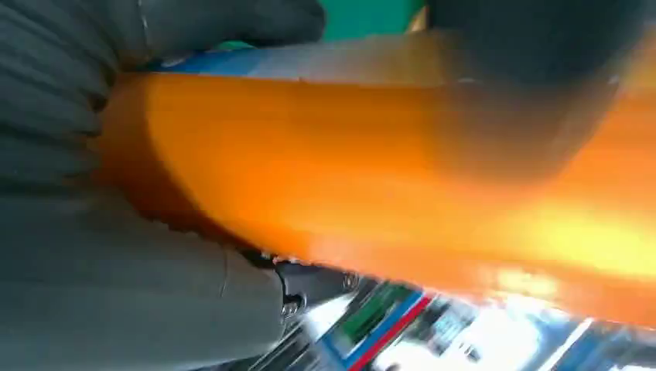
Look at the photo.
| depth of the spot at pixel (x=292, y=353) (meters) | 0.85 |
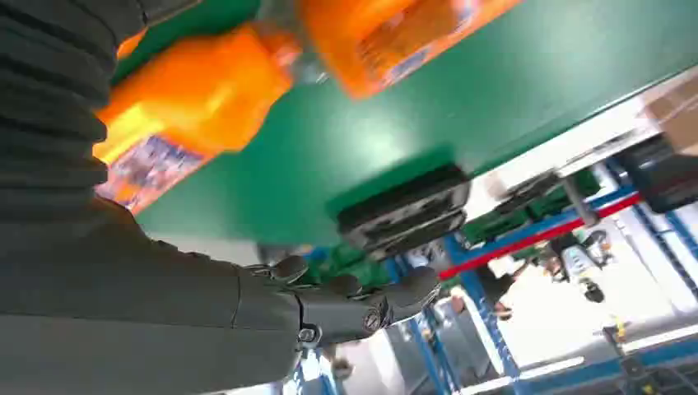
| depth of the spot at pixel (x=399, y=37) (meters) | 0.21 |
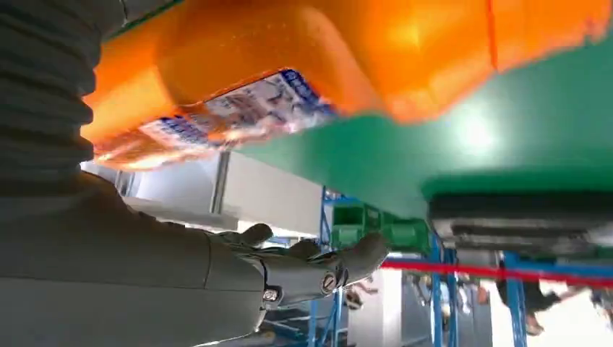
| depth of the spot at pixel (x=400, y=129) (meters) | 0.26 |
